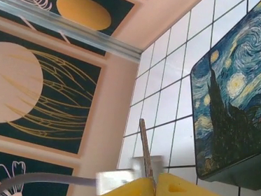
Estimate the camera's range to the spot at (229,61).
336 millimeters
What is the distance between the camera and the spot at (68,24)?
940 millimeters
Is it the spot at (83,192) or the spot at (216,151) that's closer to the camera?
The spot at (216,151)
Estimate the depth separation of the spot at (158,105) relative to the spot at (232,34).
350 millimeters
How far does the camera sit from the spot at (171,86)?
664 millimeters
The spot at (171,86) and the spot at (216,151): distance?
364 millimeters
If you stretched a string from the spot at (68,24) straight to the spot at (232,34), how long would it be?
700 millimeters
